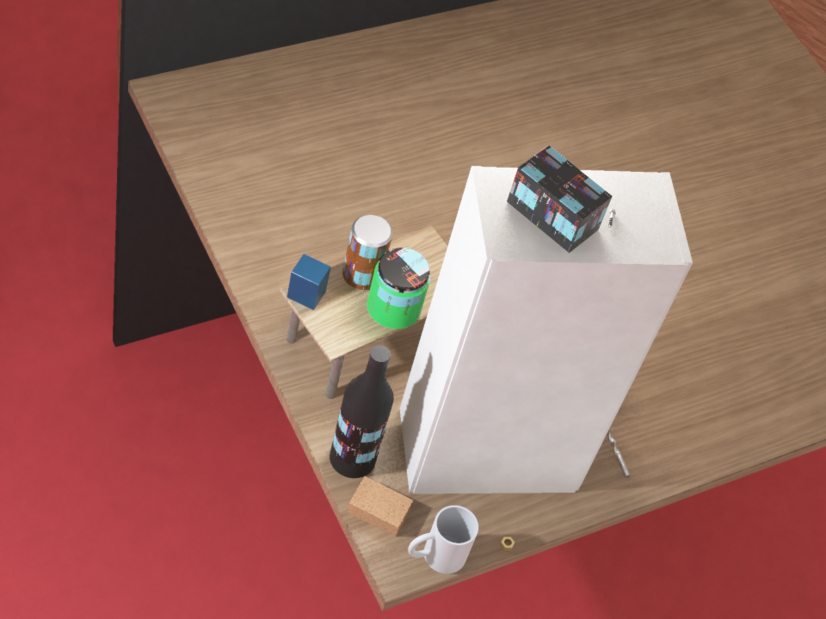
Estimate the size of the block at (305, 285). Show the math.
Real size: about 7.6 cm
Endpoints: (298, 302), (318, 261)
Size in the image = sqrt((318 - 298)^2 + (302 - 261)^2) = 46 px
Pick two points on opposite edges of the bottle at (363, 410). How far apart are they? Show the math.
Real size: about 7.3 cm
Endpoints: (342, 405), (388, 417)
Size in the image = sqrt((388 - 342)^2 + (417 - 405)^2) = 48 px
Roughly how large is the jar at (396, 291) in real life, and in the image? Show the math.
Real size: about 13.2 cm
Endpoints: (387, 327), (409, 249)
Size in the image = sqrt((409 - 387)^2 + (327 - 249)^2) = 81 px
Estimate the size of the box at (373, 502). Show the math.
Real size: about 8.8 cm
Endpoints: (355, 493), (405, 518)
Size in the image = sqrt((405 - 355)^2 + (518 - 493)^2) = 56 px
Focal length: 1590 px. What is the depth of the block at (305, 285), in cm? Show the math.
Distance from the camera = focal length * real size / size in the image = 1590 * 7.6 / 46 = 262.7 cm
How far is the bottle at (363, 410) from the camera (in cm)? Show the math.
Distance from the camera = focal length * real size / size in the image = 1590 * 7.3 / 48 = 241.8 cm
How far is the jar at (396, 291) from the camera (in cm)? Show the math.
Distance from the camera = focal length * real size / size in the image = 1590 * 13.2 / 81 = 259.1 cm
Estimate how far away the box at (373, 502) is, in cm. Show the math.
Distance from the camera = focal length * real size / size in the image = 1590 * 8.8 / 56 = 249.9 cm
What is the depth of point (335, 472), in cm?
255.6
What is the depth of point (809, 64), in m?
3.323
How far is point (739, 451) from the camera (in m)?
2.712
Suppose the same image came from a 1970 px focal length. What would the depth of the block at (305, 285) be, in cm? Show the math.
Distance from the camera = focal length * real size / size in the image = 1970 * 7.6 / 46 = 325.5 cm
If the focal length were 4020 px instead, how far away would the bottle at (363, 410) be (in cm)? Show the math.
Distance from the camera = focal length * real size / size in the image = 4020 * 7.3 / 48 = 611.4 cm
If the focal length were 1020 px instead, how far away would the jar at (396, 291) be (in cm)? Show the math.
Distance from the camera = focal length * real size / size in the image = 1020 * 13.2 / 81 = 166.2 cm
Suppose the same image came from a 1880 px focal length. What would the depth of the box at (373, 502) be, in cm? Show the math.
Distance from the camera = focal length * real size / size in the image = 1880 * 8.8 / 56 = 295.4 cm
